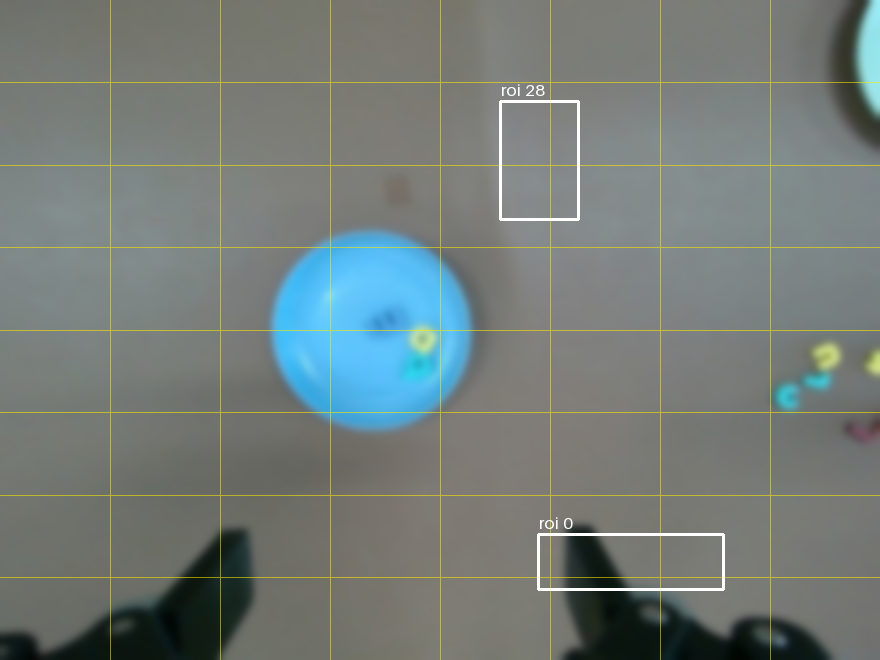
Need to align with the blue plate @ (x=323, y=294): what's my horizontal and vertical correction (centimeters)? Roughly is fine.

11 cm left, then 7 cm up

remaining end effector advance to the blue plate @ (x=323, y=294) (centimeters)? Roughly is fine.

About 39 cm

